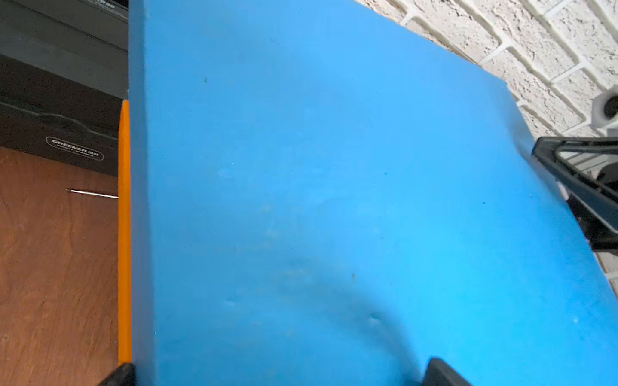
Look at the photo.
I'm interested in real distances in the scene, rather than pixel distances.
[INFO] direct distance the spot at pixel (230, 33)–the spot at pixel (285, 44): 2.7 cm
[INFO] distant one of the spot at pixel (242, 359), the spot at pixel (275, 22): The spot at pixel (275, 22)
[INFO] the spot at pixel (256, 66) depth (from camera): 11.8 cm
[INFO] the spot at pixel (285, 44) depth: 13.4 cm
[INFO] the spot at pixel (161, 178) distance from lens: 7.8 cm
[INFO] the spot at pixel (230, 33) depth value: 11.7 cm
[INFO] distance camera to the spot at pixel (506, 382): 12.6 cm
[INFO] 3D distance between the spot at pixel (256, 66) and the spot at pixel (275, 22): 3.2 cm
